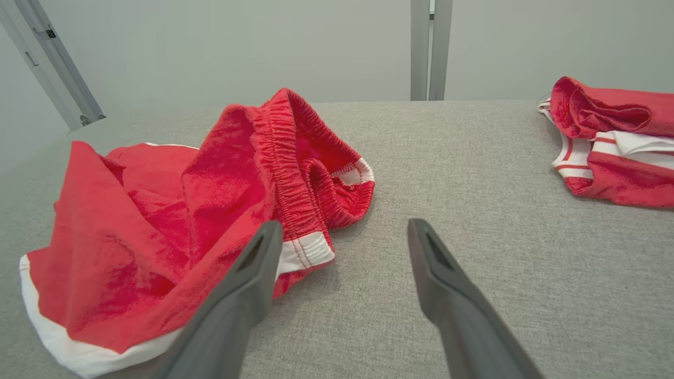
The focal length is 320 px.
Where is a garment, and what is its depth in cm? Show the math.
Position in the image: (166, 205)
Edge pixels: (23, 294), (339, 139)
Size in pixels = sqrt((339 - 23)^2 + (294 - 139)^2) = 352 px
True size: about 26.4 cm
Depth = focal length * true size / size in pixels = 320 * 26.4 / 352 = 24.0 cm
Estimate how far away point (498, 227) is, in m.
0.225
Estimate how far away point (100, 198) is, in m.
0.213
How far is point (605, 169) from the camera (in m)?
0.229
